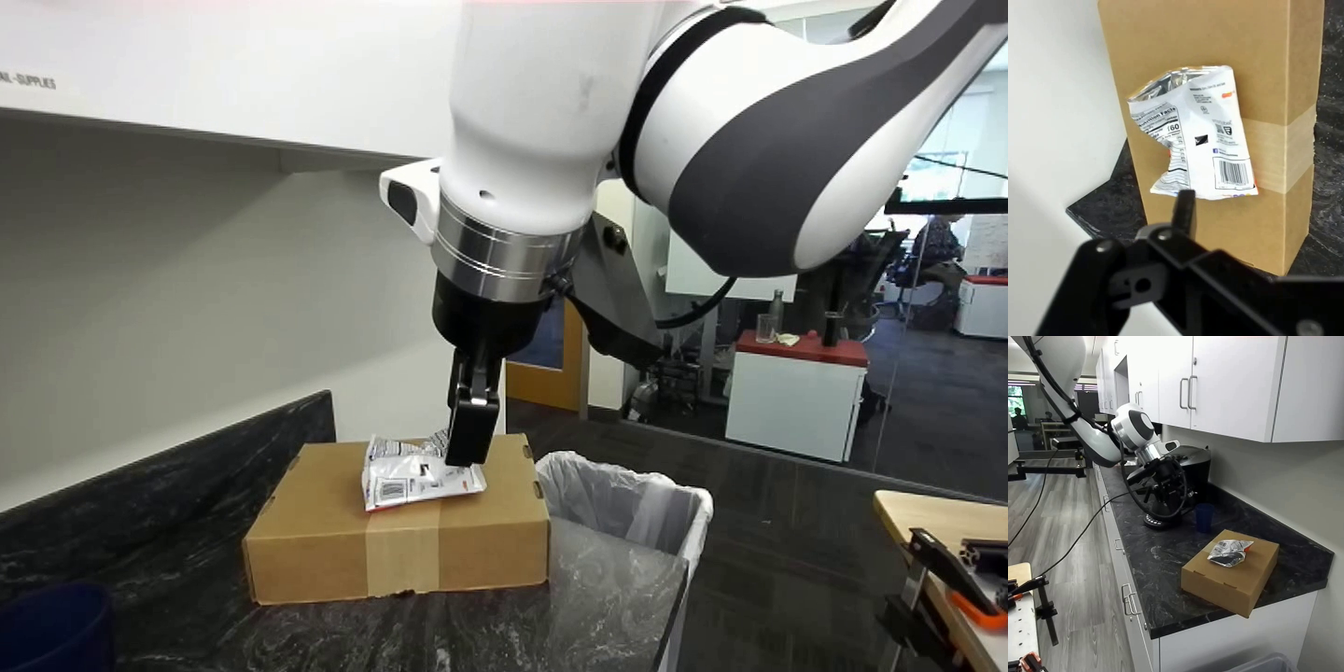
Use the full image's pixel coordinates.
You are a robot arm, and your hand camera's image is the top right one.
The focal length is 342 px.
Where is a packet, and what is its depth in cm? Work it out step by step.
Pixel: (1216, 140)
Opposite edges: (1177, 70), (1203, 199)
Size in the image = √((1203 - 1177)² + (199 - 70)²) = 132 px
True size ≈ 13.7 cm
Depth = focal length × true size / size in the image = 342 × 13.7 / 132 = 35.5 cm
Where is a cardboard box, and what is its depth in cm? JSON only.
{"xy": [1204, 41], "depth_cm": 31.5}
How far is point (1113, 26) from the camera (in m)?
0.361
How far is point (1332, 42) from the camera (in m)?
0.335
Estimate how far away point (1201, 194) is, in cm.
37.1
